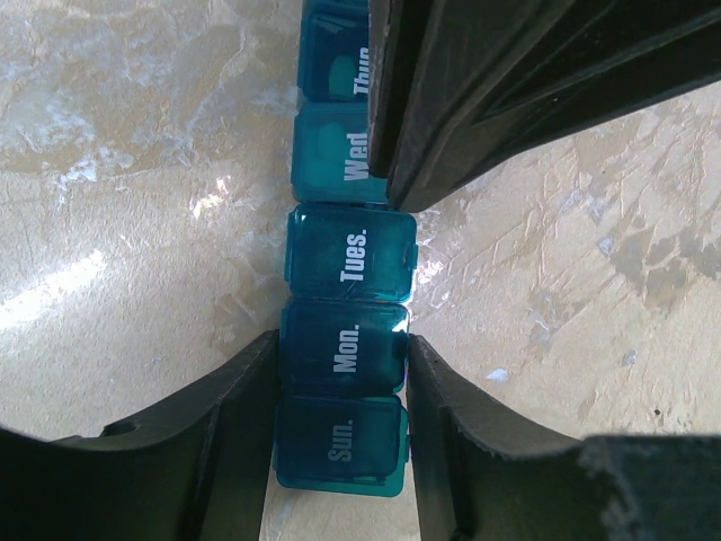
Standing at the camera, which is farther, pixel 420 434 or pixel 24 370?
pixel 24 370

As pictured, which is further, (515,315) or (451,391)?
(515,315)

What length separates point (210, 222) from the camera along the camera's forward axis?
144 mm

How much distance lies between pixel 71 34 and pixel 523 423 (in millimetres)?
161

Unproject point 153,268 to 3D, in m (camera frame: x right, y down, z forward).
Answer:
(-0.068, -0.002, 0.139)

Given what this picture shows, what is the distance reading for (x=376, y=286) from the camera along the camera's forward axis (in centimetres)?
13.5

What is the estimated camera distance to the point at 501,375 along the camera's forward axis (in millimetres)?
180

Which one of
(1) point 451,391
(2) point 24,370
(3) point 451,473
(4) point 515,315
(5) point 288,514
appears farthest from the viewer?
(4) point 515,315

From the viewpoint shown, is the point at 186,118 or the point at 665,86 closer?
the point at 665,86

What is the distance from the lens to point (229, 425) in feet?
0.288

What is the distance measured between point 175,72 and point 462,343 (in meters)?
0.139

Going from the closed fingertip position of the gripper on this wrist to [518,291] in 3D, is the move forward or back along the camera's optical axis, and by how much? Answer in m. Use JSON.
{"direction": "forward", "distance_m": 0.032}

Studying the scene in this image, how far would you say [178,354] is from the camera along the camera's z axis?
143 mm

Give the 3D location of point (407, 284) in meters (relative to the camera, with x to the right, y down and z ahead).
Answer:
(0.012, 0.003, 0.137)

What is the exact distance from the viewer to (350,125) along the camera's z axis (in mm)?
132

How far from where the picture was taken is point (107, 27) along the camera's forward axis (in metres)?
0.132

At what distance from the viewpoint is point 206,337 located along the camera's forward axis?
145mm

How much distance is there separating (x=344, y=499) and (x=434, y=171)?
0.131 m

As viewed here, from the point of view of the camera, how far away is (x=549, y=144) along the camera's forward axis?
18.1cm

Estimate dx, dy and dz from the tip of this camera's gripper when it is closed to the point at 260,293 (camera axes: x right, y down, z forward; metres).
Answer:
(-0.028, -0.018, 0.001)

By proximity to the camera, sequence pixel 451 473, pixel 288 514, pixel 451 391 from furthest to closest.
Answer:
pixel 288 514
pixel 451 391
pixel 451 473

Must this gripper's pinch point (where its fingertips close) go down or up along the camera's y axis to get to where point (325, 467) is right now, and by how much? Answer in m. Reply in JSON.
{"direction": "down", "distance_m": 0.033}

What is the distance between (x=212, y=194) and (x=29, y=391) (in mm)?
81

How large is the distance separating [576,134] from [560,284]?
64 mm

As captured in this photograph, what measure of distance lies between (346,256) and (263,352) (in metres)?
0.037

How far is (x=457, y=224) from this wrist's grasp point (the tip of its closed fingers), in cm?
6.5

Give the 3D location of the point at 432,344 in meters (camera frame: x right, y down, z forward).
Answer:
(0.025, 0.027, 0.170)
